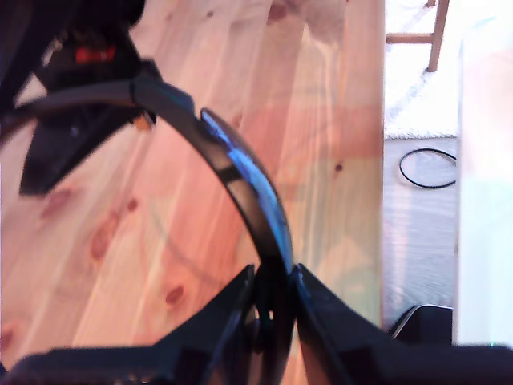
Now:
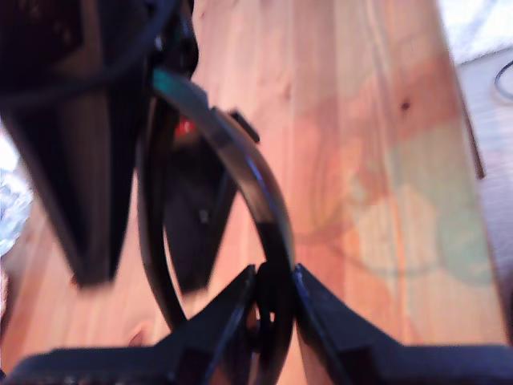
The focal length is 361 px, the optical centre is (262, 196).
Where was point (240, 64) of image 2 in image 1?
[197, 79]
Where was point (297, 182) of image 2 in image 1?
[227, 209]
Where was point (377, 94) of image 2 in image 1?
[317, 150]
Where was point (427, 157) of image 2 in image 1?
[348, 218]
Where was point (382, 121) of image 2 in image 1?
[317, 175]
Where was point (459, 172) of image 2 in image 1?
[371, 238]
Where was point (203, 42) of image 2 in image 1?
[163, 43]
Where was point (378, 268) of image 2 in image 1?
hidden
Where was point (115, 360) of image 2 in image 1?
on the gripper
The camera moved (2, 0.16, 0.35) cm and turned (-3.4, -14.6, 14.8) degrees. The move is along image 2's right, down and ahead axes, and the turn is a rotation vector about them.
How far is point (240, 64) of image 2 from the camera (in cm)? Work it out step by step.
Same point in image 1: (197, 79)
Lens distortion: small
Without the rotation = (197, 79) rotated by (3.4, 14.6, -14.8) degrees = (258, 67)
Disparity in x = 258 - 240 = 18 px
Pixels from centre = 258 - 262 = -4 px
Depth = (focal length * move right - pixels from centre * move ahead) / disparity = (361 * 2 - (-4) * 0.35) / 18 = (722 - (-1.4)) / 18 = 723.4 / 18 = 40.2 cm
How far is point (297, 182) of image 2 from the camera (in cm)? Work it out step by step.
Same point in image 1: (227, 209)
Lens distortion: small
Without the rotation = (227, 209) rotated by (3.4, 14.6, -14.8) degrees = (320, 184)
Disparity in x = 320 - 297 = 23 px
Pixels from centre = 320 - 262 = 58 px
Depth = (focal length * move right - pixels from centre * move ahead) / disparity = (361 * 2 - 58 * 0.35) / 23 = (722 - 20.3) / 23 = 701.7 / 23 = 30.5 cm
